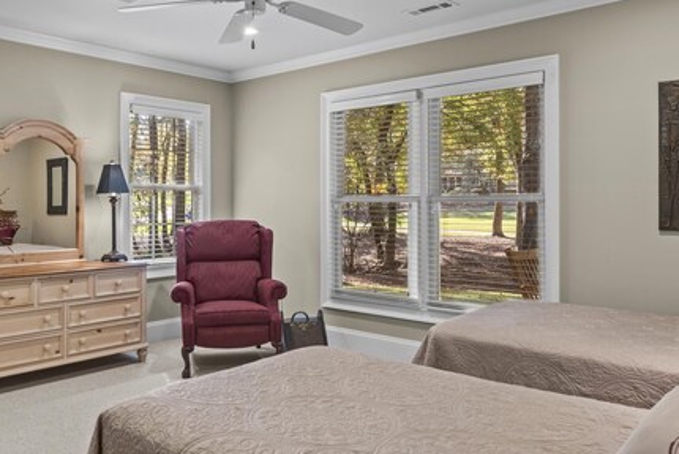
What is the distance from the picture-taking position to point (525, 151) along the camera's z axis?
14.2ft

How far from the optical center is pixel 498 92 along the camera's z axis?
4.42 m

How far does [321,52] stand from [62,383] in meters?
3.49

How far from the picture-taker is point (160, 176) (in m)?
5.58

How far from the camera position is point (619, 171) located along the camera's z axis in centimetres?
390

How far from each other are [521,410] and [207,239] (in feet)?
11.9

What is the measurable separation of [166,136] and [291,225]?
1485 mm

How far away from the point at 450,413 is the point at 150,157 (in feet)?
14.6

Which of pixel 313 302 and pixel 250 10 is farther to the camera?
pixel 313 302

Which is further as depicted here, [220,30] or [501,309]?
[220,30]

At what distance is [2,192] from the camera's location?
4.40 meters

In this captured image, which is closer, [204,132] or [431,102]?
[431,102]

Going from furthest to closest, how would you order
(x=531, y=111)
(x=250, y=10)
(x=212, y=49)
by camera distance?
(x=212, y=49) > (x=531, y=111) > (x=250, y=10)

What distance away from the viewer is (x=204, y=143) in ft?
19.4

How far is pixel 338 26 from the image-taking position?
322cm

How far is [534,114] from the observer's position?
4.27 metres

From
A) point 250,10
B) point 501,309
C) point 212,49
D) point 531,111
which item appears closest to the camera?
point 250,10

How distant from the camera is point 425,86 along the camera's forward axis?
15.6 ft

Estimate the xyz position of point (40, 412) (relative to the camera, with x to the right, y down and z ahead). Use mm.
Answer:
(-1898, 1171, 3598)

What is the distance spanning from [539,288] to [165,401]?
312cm

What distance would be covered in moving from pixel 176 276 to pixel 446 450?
4179 millimetres

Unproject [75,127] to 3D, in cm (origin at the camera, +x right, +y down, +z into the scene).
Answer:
(-226, -85, 490)

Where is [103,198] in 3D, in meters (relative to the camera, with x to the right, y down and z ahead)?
(-2.11, -0.25, 5.12)
